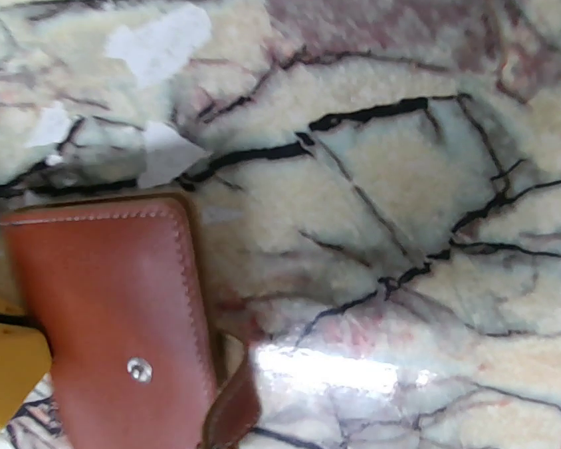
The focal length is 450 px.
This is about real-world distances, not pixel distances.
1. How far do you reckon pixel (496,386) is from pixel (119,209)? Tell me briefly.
roughly 140 mm
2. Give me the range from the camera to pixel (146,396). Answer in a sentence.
It's roughly 141 mm from the lens.
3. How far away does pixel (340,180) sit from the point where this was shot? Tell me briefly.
129 mm from the camera.
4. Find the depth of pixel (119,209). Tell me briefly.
Looks like 128 mm.
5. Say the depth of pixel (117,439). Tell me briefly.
Close to 150 mm.
